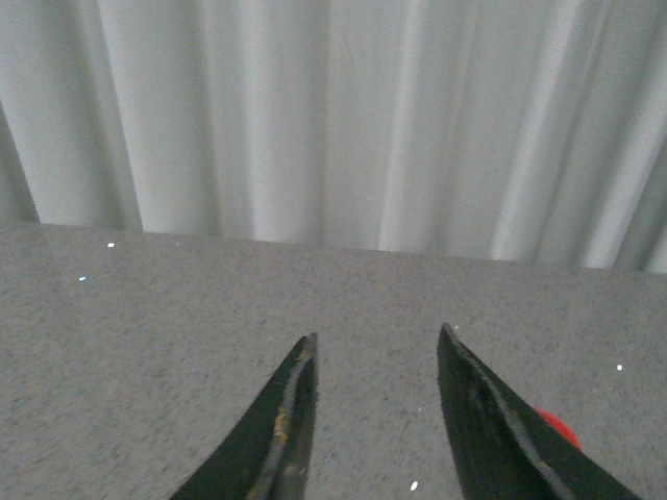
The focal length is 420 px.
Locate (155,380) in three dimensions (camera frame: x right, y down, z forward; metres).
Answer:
(-0.140, 0.098, 0.327)

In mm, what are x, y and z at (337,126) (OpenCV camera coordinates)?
(5, -152, 487)

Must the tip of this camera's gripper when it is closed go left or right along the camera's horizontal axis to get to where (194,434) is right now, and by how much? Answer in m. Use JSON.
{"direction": "left", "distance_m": 0.104}

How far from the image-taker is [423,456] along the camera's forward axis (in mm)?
275

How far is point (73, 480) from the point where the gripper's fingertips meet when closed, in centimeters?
25.3

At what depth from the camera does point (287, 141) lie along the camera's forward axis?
0.494 meters

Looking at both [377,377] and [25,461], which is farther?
[377,377]

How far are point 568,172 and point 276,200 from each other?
35.7 cm

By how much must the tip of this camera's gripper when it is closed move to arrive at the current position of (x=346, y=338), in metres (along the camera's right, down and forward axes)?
(0.003, 0.054, 0.284)

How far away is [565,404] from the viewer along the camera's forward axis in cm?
32.2

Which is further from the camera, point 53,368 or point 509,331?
point 509,331

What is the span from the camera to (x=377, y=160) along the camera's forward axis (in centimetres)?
49.3

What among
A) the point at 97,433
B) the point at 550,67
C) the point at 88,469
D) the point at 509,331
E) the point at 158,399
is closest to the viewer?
the point at 88,469

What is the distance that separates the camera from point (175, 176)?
0.530 meters

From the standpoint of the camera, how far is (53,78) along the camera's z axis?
0.493 m

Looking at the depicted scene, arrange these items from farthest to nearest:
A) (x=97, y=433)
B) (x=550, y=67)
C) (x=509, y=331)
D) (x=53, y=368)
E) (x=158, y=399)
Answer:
1. (x=550, y=67)
2. (x=509, y=331)
3. (x=53, y=368)
4. (x=158, y=399)
5. (x=97, y=433)

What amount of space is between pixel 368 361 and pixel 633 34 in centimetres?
42.4

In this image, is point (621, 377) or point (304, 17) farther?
point (304, 17)

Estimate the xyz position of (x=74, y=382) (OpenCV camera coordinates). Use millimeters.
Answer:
(-202, 99, 322)

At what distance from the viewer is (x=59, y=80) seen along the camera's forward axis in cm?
49.5

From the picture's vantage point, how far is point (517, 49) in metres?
0.432

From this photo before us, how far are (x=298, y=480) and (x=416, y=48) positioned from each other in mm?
453

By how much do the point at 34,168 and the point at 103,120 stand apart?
0.386 feet

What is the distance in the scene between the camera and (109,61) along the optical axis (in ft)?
1.526

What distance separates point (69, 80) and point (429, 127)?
1.424 feet

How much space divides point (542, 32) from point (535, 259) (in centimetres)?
27.0

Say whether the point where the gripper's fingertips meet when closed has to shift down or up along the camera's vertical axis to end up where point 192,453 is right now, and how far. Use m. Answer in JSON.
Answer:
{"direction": "down", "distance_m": 0.108}
